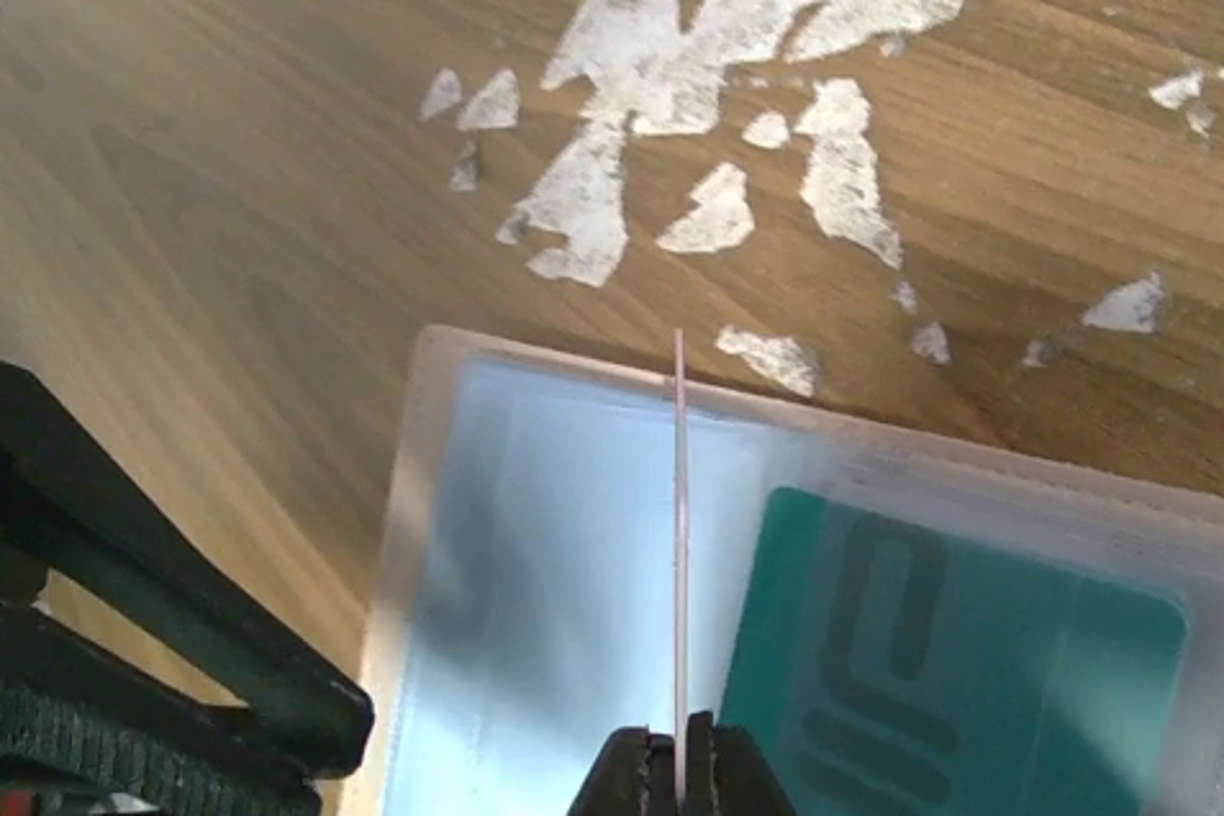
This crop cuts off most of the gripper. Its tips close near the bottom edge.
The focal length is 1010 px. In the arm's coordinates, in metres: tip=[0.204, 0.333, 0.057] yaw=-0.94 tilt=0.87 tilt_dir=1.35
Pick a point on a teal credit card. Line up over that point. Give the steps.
Teal credit card: at (955, 704)
Where the gripper would land: (877, 736)
Error right in the picture: about 0.011 m
Error up in the picture: about 0.005 m
Picture right, in the arm's axes = (cos(yaw), sin(yaw)) = (cos(-0.94), sin(-0.94)) = (0.590, -0.808)
Picture up, in the arm's axes = (-sin(yaw), cos(yaw)) = (0.808, 0.590)
Move = error right * picture right + error up * picture up = 0.011 * (0.590, -0.808) + 0.005 * (0.808, 0.590) = (0.011, -0.006) m
Goal = tip + move = (0.204, 0.333) + (0.011, -0.006) = (0.215, 0.327) m
Length of the move = sqrt(0.011^2 + (-0.006)^2) = 0.013 m
Lined up before moving (within 0.02 m)? 0.013 < 0.02, so yes
